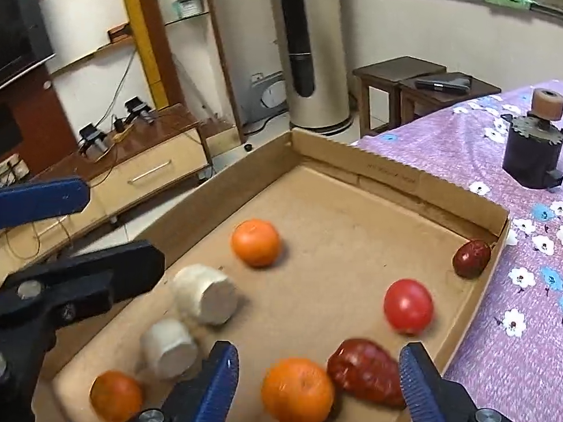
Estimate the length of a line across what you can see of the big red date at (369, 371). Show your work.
True size ≈ 3.0 cm
Edges: (360, 400), (378, 344)
Size in the image = √((378 - 360)² + (400 - 344)²) = 59 px
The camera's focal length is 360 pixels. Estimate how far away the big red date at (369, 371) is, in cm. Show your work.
Depth = focal length · true size / size in the image = 360 · 3.0 / 59 = 18.3 cm
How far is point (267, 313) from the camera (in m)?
0.22
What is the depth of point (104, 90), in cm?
151.3
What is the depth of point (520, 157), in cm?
29.0
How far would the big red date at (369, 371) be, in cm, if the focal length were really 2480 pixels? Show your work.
Depth = focal length · true size / size in the image = 2480 · 3.0 / 59 = 126.1 cm
